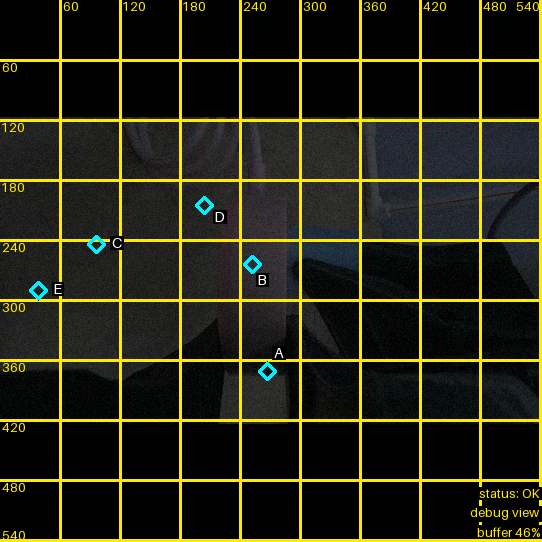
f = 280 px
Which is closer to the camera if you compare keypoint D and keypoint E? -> keypoint E
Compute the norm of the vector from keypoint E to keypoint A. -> 15.3 centimeters
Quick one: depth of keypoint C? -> 19.3 centimeters
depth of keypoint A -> 12.4 centimeters
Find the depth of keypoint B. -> 10.8 centimeters
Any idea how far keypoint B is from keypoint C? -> 14.6 centimeters
